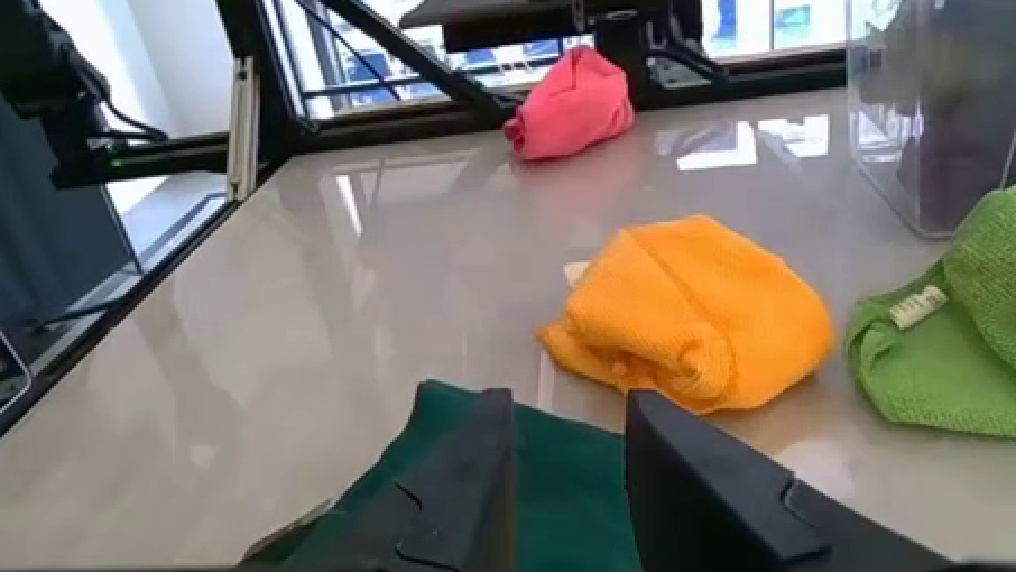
**Question:** How wide does the hand have to open to take the pink towel at (x=573, y=113), in inches?
**Answer:** About 2.7 inches.

**Question:** What depth does the camera see the cloth at (x=691, y=321) at, in inches?
**Answer:** About 12.3 inches.

**Question:** what is distance of the pink towel at (x=573, y=113) to the camera
Answer in inches.
**Answer:** About 25.3 inches.

**Question:** need distance the pink towel at (x=573, y=113) to the cloth at (x=691, y=321)
Answer in inches.
**Answer:** About 14.7 inches.

